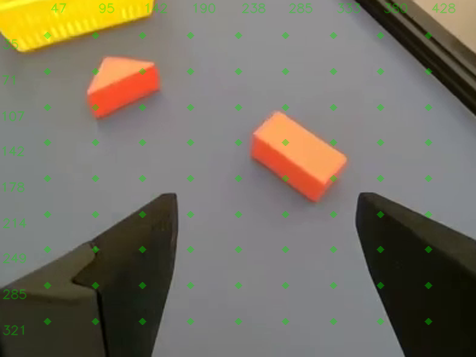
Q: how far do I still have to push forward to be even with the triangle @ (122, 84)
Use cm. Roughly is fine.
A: About 20 centimetres.
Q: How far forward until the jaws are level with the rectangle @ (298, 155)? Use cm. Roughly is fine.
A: About 15 centimetres.
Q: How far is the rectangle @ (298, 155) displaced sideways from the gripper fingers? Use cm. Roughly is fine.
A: Right by 4 centimetres.
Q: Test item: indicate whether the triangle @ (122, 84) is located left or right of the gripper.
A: Left.
